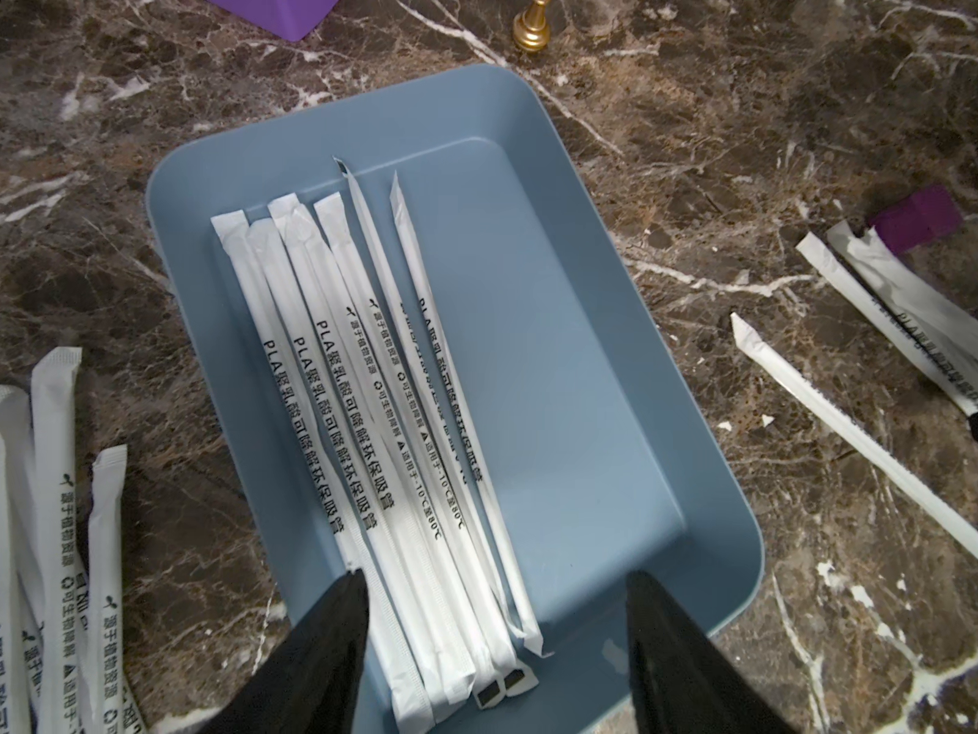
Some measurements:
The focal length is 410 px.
Q: Is the target, the blue tray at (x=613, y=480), left or right of where the fingers are?
A: That's right.
Q: Along the gripper's axis, how far is the blue tray ahead of the jaws? Roughly is fine.
A: 10 cm more.
